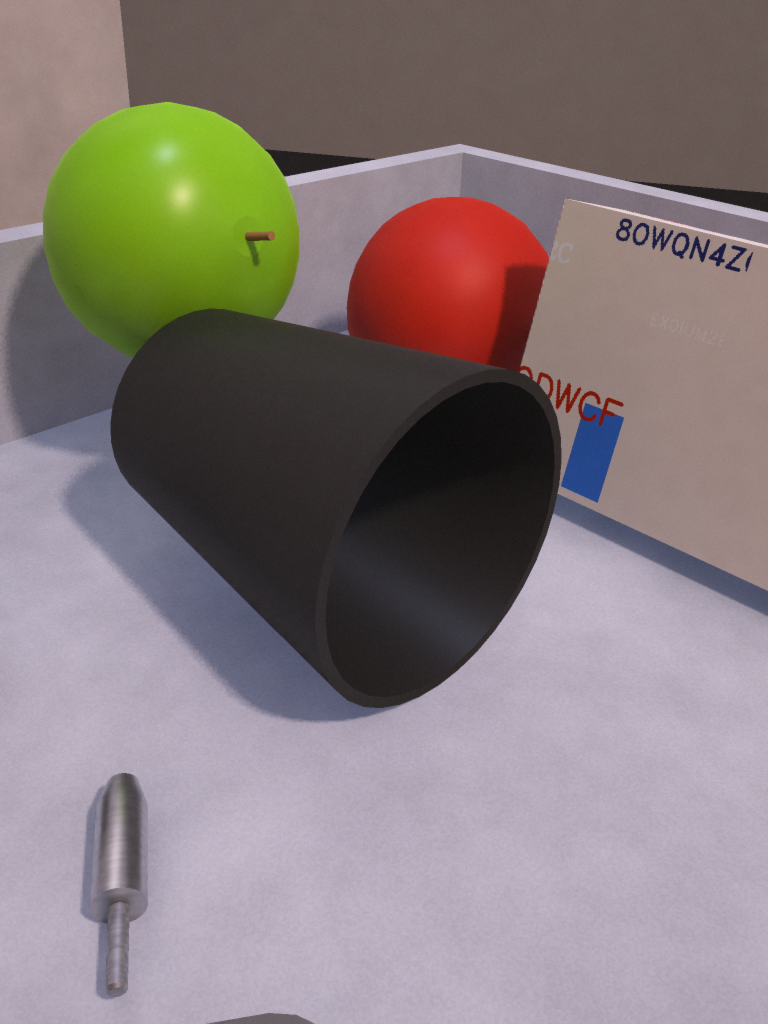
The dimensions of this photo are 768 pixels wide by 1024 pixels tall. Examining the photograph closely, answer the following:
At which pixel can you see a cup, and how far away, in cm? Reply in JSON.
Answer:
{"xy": [297, 465], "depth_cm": 20.9}

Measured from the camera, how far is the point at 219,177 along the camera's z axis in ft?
0.886

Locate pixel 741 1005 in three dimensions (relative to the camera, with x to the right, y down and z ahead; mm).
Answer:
(67, 92, 182)

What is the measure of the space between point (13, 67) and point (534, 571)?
595 mm

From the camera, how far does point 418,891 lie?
20.1 centimetres

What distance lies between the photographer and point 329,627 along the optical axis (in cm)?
25.9

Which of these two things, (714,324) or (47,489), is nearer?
(714,324)

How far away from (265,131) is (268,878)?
12.410 ft

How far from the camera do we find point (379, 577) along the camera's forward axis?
278 mm

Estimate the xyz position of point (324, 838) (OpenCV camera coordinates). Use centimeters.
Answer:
(-1.3, 7.1, 21.2)

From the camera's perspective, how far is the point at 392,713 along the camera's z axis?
245mm

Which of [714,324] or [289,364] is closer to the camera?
[289,364]

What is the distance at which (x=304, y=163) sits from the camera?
3505 millimetres

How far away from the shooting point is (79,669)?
0.838ft

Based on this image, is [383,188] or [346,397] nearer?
[346,397]

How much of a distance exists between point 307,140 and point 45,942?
12.296 ft

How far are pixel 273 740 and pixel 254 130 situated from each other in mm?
3758

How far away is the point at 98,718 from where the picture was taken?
0.240 metres
